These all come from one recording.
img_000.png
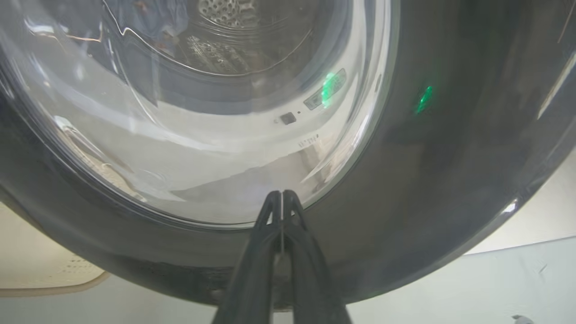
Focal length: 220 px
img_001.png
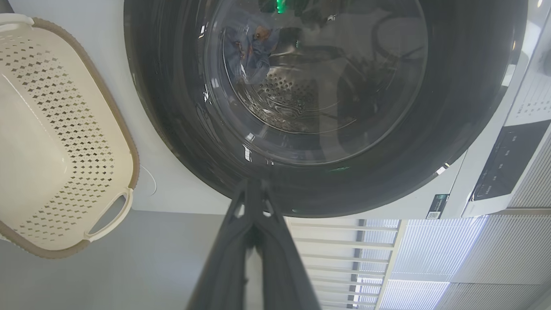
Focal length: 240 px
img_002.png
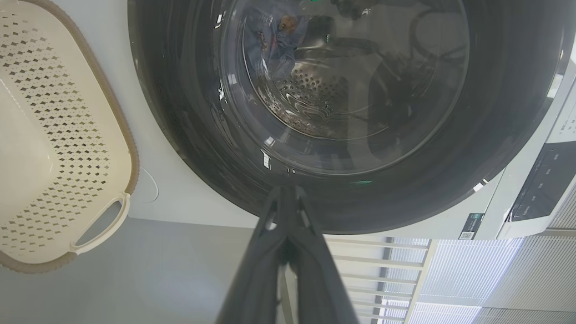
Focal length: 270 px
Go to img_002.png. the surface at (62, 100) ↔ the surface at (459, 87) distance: 52.9 centimeters.
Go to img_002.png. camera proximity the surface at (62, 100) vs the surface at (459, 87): The surface at (459, 87).
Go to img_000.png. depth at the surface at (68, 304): 36.7 centimeters.
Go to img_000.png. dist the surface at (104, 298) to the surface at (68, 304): 6.1 centimeters.
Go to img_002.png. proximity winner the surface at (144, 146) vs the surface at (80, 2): The surface at (80, 2).
